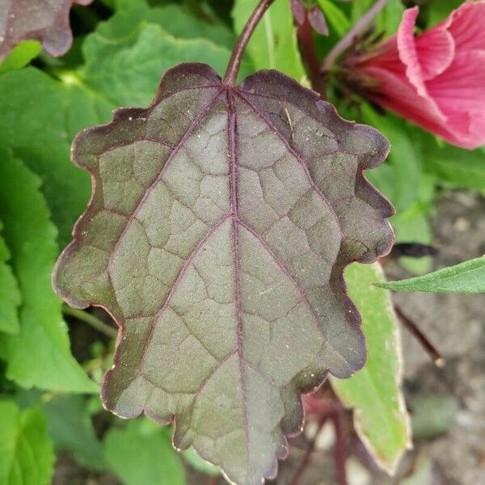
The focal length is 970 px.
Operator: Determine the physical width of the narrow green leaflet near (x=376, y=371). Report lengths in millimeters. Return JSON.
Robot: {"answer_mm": 17}
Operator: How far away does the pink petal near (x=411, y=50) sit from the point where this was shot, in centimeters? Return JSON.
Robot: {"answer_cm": 19.5}
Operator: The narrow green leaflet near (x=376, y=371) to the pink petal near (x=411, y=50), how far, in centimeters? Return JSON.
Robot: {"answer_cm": 7.8}
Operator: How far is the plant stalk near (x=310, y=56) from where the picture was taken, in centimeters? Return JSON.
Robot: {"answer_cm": 22.2}
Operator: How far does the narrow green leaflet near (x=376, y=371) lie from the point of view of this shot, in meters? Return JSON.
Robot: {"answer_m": 0.231}
